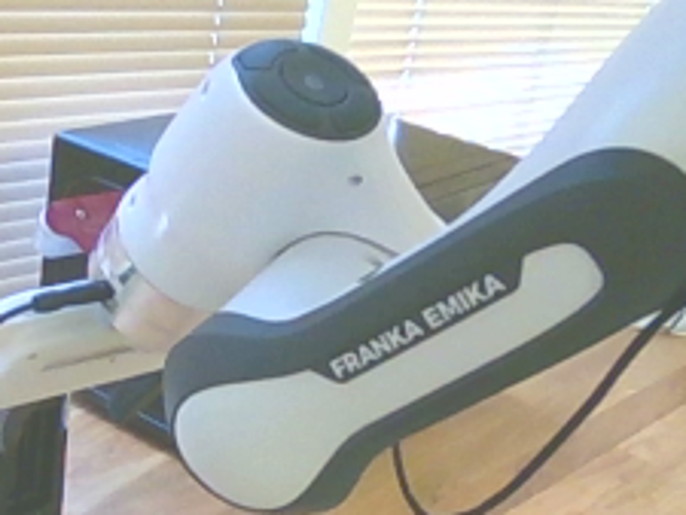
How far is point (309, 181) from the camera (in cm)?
54.3
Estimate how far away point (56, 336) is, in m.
0.633
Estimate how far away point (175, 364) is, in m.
0.537
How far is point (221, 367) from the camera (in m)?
0.509
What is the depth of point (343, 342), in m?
0.473
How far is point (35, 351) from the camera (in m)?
0.632
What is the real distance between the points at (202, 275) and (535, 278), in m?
0.214
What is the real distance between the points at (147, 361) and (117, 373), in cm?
2.0
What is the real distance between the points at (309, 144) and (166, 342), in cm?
15.9
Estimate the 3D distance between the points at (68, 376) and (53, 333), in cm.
5.7
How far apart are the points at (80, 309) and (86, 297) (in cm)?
1.4
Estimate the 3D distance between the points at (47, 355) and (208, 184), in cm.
14.5
